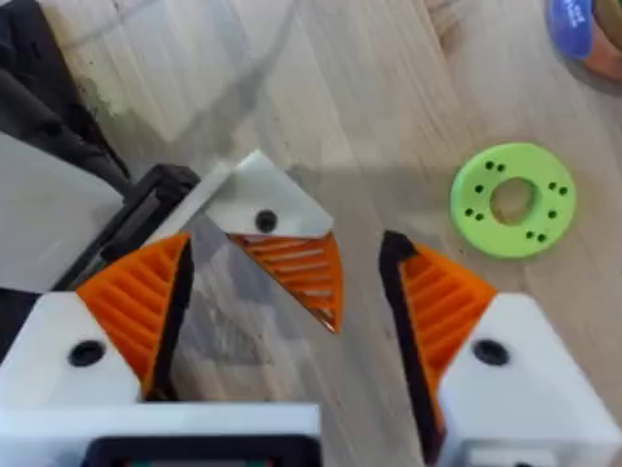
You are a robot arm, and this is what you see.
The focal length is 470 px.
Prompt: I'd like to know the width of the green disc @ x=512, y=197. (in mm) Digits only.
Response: 85

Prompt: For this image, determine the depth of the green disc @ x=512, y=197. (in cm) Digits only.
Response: 37.5

